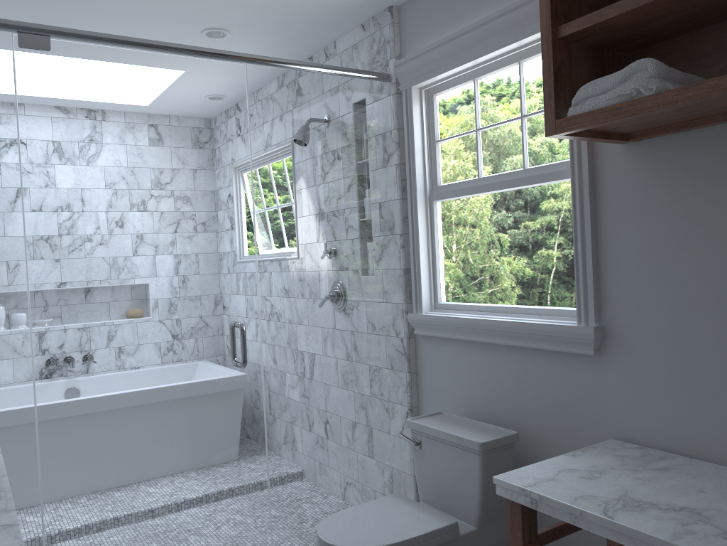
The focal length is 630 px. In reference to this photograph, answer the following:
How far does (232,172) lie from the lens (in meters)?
7.08

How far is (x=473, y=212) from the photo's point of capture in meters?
14.8

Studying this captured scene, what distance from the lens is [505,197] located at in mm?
14491

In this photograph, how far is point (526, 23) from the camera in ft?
7.34

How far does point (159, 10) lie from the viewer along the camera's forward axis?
9.25 feet

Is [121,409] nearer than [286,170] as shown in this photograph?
Yes

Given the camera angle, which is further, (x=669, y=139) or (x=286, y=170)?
(x=286, y=170)

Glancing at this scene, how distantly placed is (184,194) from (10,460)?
10.8 feet

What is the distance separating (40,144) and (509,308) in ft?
19.0

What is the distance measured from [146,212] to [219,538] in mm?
3594

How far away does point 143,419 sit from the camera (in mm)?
5124

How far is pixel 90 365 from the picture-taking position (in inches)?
227

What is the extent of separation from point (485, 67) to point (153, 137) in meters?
5.40

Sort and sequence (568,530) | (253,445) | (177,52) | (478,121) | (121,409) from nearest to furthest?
1. (568,530)
2. (177,52)
3. (478,121)
4. (121,409)
5. (253,445)

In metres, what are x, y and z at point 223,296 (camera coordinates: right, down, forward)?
(-1.48, 0.25, 6.68)

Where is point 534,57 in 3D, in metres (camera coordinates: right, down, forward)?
(0.64, -0.81, 2.35)

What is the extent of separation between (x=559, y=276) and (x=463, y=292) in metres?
2.17

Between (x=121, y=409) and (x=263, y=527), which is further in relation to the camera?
(x=121, y=409)

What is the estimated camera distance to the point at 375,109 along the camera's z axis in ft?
22.2

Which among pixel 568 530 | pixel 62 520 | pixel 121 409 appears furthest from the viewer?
pixel 121 409

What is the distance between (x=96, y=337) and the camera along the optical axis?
5.89m

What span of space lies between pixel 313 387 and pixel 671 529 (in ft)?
14.4

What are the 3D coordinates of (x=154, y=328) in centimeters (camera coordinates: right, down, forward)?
(-205, 55, 617)
